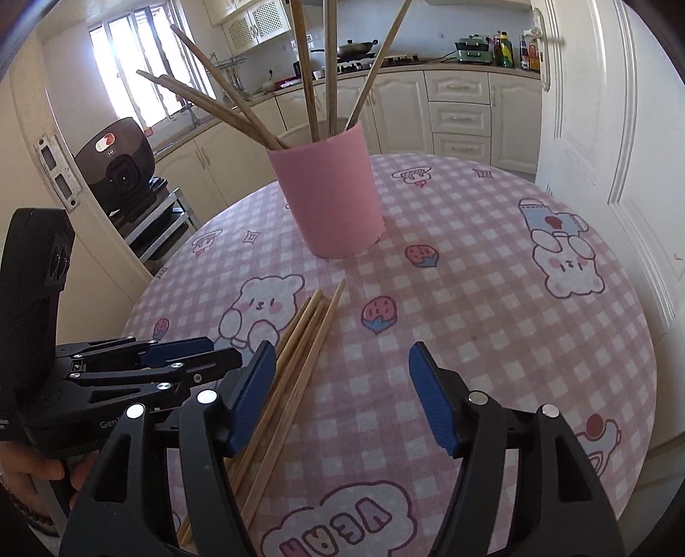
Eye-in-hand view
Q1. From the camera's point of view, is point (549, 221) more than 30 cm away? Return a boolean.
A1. false

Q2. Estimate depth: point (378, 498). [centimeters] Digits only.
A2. 10.3

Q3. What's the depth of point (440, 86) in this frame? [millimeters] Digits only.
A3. 1214

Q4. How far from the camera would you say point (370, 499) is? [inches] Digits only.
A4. 4.1

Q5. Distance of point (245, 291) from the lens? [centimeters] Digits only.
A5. 24.0

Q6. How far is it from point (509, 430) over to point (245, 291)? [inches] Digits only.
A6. 9.2

